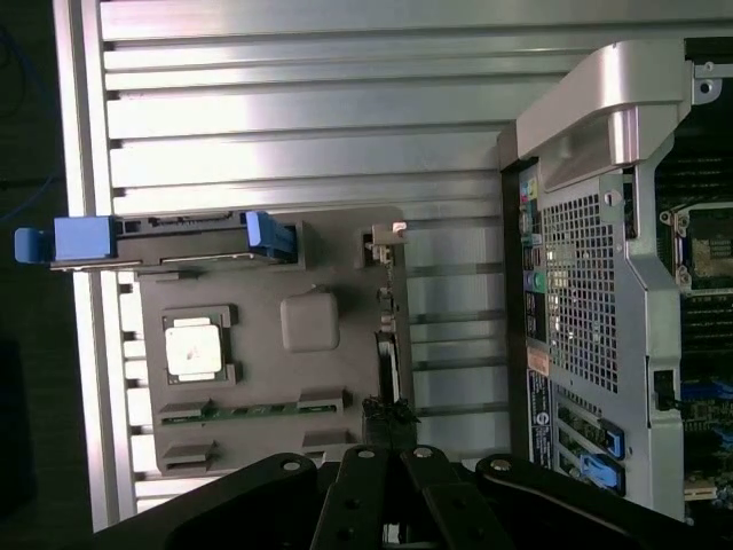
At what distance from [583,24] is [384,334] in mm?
313

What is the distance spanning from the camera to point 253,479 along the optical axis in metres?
0.093

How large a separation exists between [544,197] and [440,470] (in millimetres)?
263

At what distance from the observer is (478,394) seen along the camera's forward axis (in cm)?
38.7

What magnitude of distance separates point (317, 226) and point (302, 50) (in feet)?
0.481

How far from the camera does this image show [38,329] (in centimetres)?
118.5

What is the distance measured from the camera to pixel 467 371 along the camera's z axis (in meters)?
0.386

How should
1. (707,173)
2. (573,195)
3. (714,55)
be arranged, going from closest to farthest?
(714,55) → (573,195) → (707,173)

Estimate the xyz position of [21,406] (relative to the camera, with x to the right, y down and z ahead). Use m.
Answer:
(-0.920, 0.336, 1.190)

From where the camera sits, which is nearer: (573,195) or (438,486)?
(438,486)

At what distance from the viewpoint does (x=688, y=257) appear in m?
0.364

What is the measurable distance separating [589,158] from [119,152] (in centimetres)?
35.3

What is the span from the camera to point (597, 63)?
0.218m

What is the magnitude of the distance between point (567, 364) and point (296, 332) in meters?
0.186

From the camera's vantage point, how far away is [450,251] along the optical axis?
382mm

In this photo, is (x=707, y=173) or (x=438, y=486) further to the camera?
(x=707, y=173)

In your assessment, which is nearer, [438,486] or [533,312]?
[438,486]

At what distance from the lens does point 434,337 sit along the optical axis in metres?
0.385

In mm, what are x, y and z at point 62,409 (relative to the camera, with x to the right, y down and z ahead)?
(-810, 346, 1192)

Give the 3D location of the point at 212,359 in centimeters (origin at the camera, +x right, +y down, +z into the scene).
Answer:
(-12.2, 6.3, 35.8)

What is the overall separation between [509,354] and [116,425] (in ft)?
1.094

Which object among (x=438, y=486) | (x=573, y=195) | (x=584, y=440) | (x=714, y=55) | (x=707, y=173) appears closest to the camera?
(x=438, y=486)

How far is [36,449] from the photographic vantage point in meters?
1.194
